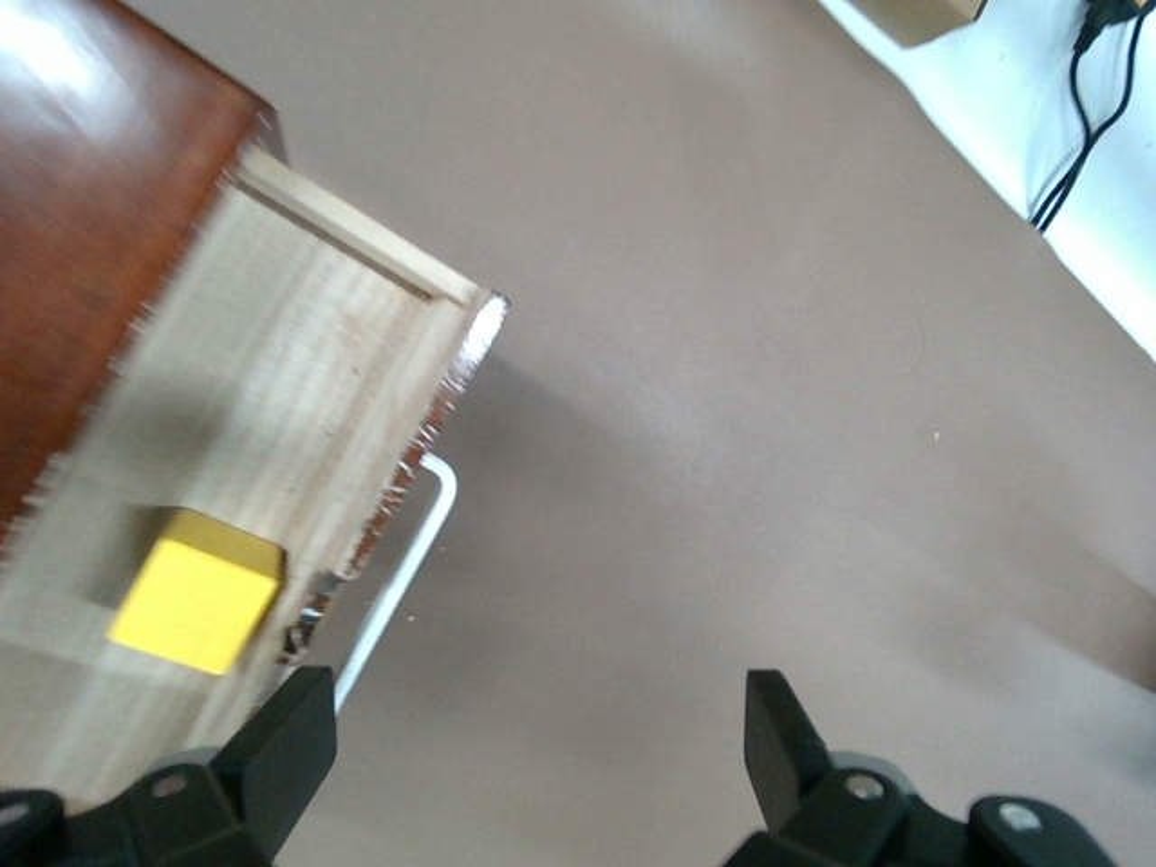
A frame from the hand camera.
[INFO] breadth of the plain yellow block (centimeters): 5.3
